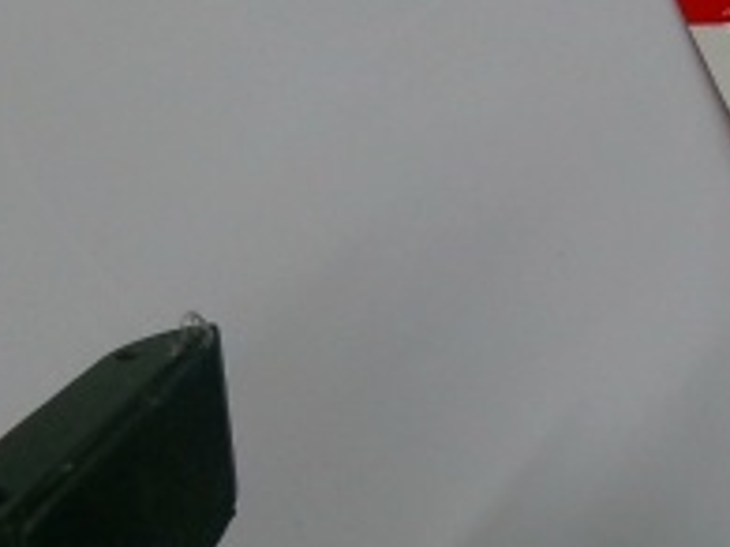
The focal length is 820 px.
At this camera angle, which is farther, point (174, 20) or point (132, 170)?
point (174, 20)

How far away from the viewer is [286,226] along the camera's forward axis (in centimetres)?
20.0

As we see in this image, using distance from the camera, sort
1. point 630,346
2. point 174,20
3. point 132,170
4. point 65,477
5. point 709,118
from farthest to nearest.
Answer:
1. point 174,20
2. point 132,170
3. point 709,118
4. point 630,346
5. point 65,477

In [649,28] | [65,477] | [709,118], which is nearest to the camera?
[65,477]

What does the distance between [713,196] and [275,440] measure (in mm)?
107

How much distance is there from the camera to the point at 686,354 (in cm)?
15.0

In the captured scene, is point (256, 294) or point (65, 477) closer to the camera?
point (65, 477)

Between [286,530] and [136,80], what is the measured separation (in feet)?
0.489

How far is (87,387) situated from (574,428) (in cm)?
9.5

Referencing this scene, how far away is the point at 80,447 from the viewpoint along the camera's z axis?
72 mm

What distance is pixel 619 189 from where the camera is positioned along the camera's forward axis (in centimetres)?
17.8

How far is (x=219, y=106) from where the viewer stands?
0.233 m

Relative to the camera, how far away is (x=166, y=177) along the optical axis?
0.222 meters

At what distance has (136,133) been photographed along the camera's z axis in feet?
0.774

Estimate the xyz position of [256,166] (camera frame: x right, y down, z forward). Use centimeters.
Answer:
(-2.6, -2.7, 21.5)

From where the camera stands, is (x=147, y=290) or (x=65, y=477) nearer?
(x=65, y=477)

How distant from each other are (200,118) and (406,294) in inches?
3.48

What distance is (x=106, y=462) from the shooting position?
7.3cm

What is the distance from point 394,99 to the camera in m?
0.216

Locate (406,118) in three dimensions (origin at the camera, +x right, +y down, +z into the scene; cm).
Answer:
(1.1, -3.9, 21.1)

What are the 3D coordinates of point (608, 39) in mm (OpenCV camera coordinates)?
(64, -61, 208)

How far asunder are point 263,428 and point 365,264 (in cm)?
4.3

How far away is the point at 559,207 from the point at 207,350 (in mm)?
110
